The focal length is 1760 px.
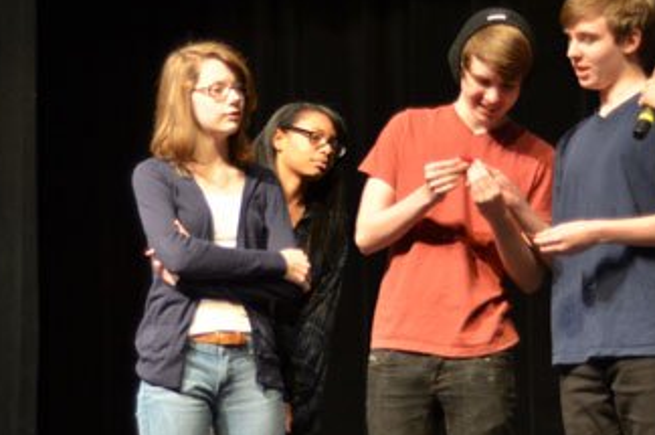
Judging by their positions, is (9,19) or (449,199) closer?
(449,199)

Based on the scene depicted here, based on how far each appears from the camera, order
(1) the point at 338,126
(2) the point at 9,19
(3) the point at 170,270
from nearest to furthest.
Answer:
(3) the point at 170,270
(1) the point at 338,126
(2) the point at 9,19

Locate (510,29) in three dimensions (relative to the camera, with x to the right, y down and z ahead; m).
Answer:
(0.34, -0.35, 3.30)

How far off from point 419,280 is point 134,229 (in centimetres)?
226

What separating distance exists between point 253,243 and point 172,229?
173 mm

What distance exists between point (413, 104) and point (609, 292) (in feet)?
7.88

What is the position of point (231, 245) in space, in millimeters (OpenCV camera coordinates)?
(-174, 51, 3187)

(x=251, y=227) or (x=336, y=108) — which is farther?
(x=336, y=108)

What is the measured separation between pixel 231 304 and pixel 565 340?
604mm

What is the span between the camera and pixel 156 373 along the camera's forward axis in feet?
10.1

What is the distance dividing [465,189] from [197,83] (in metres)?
0.55

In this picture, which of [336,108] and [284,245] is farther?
[336,108]

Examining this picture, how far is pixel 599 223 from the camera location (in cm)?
306

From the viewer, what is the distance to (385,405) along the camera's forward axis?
3.21 m

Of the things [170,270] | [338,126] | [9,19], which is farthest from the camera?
[9,19]

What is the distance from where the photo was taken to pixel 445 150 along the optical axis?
335 centimetres

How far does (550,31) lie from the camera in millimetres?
5476

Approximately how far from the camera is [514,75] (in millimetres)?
3298

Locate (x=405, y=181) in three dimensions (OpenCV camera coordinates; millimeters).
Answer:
(148, -69, 3362)

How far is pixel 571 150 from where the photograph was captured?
3.29 meters

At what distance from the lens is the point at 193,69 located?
3.27 m

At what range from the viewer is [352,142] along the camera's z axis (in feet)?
17.9

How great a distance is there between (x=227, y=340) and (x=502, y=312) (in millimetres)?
524
